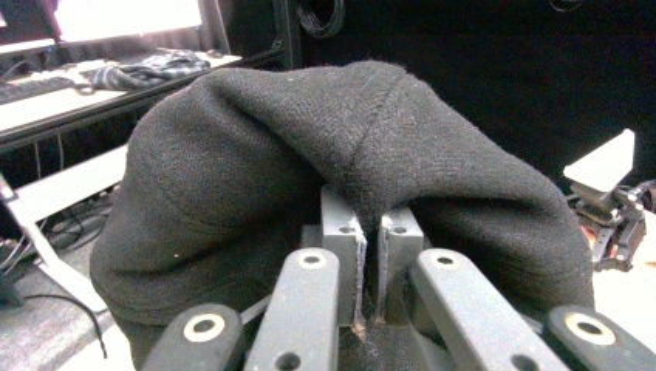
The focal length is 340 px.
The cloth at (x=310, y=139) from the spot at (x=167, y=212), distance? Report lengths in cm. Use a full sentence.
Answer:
The vector from the cloth at (x=310, y=139) to the spot at (x=167, y=212) has a length of 5 cm.
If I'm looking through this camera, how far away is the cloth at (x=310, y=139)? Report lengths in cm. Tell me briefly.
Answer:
The cloth at (x=310, y=139) is at a depth of 9 cm.
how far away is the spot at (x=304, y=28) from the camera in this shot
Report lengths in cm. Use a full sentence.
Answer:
Relative to the camera, the spot at (x=304, y=28) sits at a depth of 146 cm.
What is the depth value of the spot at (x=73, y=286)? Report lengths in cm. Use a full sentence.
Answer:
The spot at (x=73, y=286) appears at a camera distance of 131 cm.
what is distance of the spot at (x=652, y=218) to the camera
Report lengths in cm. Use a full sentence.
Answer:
The camera is separated from the spot at (x=652, y=218) by 38 cm.
